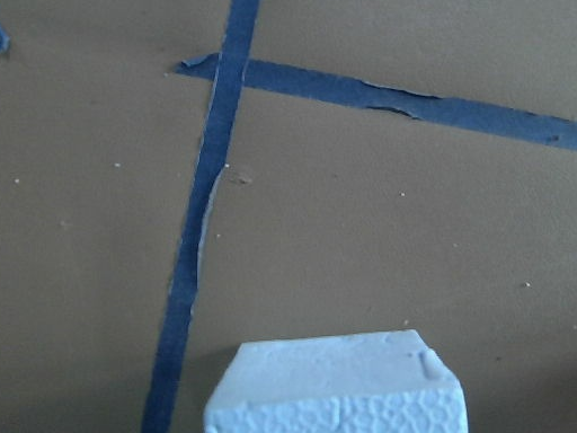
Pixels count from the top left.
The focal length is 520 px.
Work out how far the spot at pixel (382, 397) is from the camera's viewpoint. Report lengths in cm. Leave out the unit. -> 12
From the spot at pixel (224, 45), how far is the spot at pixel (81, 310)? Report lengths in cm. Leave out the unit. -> 10
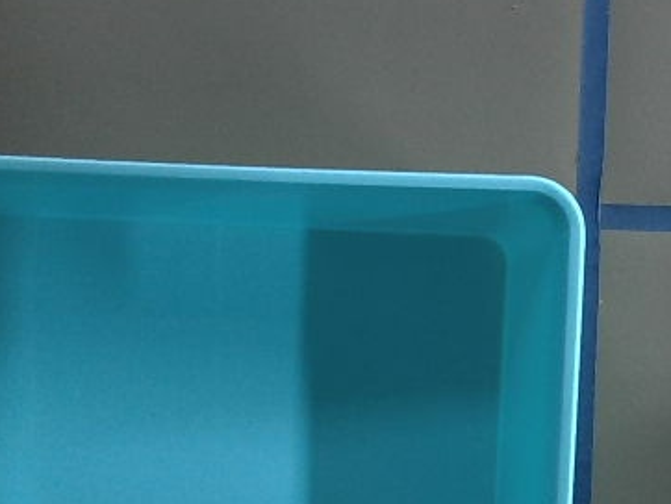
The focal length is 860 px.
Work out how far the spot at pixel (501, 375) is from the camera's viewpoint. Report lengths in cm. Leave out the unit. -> 33
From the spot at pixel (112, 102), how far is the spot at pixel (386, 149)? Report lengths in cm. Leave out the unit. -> 11
